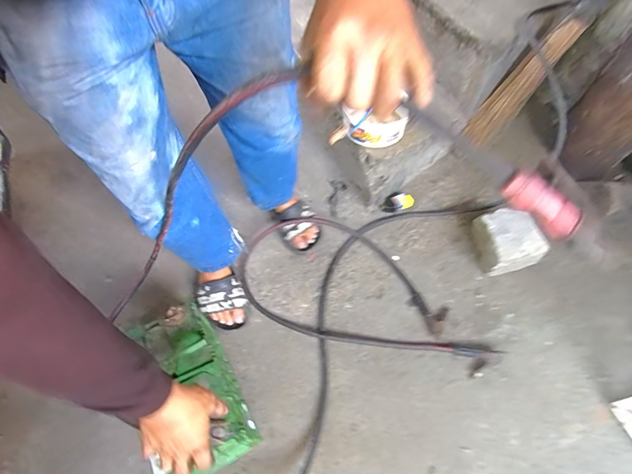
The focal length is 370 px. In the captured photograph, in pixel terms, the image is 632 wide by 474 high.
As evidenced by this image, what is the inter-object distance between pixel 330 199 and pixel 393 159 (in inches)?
8.85

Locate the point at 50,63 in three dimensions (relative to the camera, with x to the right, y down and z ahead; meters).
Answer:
(-0.318, -0.207, 0.439)

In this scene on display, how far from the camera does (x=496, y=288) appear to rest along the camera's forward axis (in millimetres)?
959

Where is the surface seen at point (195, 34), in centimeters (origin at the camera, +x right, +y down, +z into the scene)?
(-16.6, -28.0, 50.9)

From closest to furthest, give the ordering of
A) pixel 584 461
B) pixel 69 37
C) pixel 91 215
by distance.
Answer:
pixel 69 37, pixel 584 461, pixel 91 215

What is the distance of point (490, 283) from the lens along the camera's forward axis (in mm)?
965

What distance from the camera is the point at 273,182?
0.889 meters

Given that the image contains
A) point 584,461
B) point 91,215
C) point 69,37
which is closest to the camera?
point 69,37

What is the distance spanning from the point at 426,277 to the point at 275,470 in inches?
22.69

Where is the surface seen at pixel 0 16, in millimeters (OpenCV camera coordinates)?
(-352, -245, 410)

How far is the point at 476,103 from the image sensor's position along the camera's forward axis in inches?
41.34

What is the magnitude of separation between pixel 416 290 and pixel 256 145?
1.785 ft

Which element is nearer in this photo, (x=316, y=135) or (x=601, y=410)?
(x=601, y=410)

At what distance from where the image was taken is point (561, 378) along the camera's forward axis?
839 millimetres

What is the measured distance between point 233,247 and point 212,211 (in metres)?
0.145

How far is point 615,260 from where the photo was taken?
3.209 ft

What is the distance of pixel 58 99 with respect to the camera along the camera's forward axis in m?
0.463

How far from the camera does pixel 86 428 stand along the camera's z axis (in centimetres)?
80.8

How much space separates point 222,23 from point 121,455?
861 millimetres

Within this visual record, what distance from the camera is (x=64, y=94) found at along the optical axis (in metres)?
0.460

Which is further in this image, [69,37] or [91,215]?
[91,215]

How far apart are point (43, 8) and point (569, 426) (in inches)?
44.79

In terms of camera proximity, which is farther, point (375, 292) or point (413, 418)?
point (375, 292)
